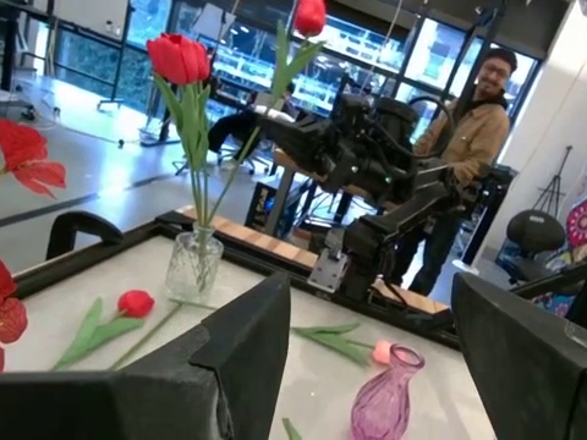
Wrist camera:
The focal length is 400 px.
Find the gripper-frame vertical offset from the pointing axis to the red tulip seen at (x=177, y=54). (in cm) Up by 8.0 centimetres.
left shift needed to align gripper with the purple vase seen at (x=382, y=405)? No.
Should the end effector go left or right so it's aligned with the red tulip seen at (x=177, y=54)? Left.
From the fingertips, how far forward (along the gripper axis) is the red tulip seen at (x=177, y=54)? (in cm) 32.8 centimetres.
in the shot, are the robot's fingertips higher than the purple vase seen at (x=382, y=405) Yes.
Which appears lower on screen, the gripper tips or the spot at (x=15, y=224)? The gripper tips.
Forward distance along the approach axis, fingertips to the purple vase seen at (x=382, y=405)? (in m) 0.217 metres.
